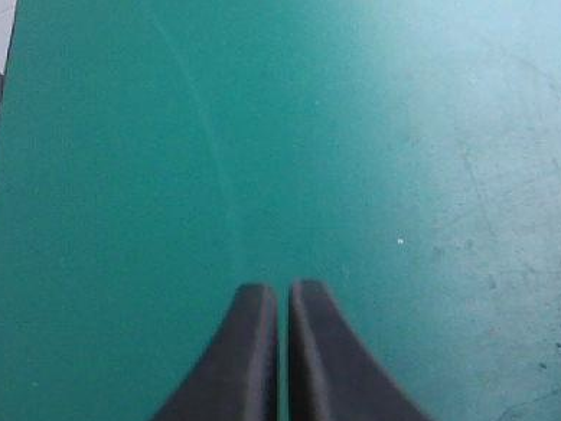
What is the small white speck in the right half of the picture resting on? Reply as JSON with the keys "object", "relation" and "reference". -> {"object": "small white speck", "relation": "on", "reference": "teal-green surface"}
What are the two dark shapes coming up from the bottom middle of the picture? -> They look like the two fingers of the gripper.
Find the depth of pixel (371, 68). Report lengths in cm. -> Maybe 49.6 centimetres.
Where along the depth axis is the teal-green cover @ (469, 126), counting from the camera (cm)? -> Roughly 45.1 centimetres.
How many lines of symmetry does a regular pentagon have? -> A regular pentagon has five lines of symmetry.
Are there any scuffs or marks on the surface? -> Yes, there are some.
